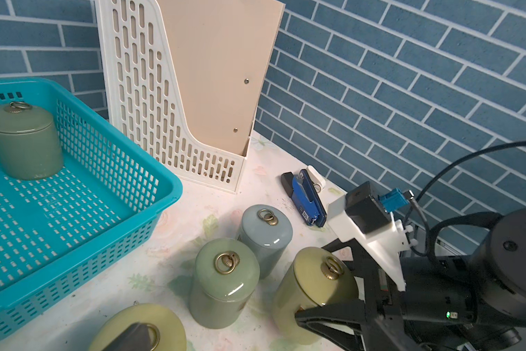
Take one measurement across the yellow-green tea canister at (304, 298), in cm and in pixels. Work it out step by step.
True size ≈ 11.9 cm
Edges: (277, 327), (341, 261)
Size in the image = sqrt((341 - 277)^2 + (327 - 261)^2) = 92 px
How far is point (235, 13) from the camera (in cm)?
33.6
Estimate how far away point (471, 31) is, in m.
0.435
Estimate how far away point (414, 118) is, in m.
0.539
